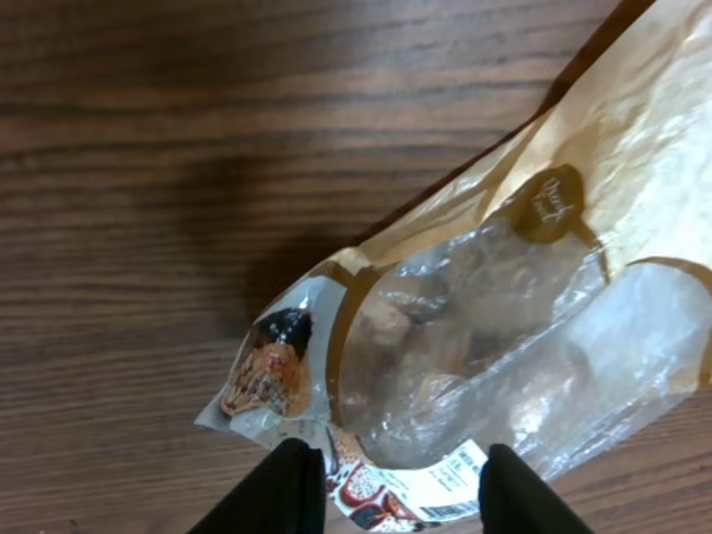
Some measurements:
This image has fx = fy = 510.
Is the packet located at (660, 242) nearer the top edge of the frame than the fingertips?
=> Yes
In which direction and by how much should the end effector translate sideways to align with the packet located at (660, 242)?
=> Right: 7.5 cm
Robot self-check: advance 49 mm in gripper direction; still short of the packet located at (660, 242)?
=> Yes
